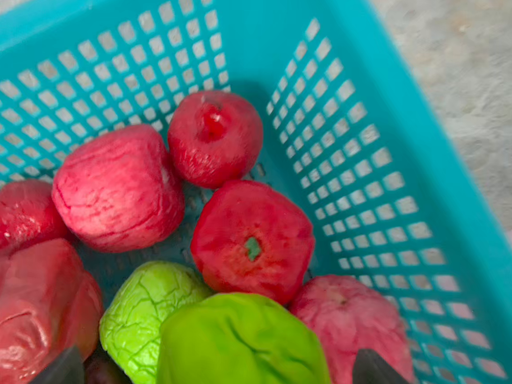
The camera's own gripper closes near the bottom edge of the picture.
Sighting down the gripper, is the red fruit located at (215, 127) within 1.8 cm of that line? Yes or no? no
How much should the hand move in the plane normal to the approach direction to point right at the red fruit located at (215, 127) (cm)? It's 0.8 cm left and 4.1 cm up in the gripper's frame.
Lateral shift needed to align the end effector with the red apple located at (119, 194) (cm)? From here, 5.8 cm left.
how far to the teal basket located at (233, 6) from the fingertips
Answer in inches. approx 6.0 in
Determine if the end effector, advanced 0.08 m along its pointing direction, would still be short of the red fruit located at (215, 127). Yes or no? yes
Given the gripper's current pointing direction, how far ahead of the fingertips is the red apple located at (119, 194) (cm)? Something like 8.1 cm.
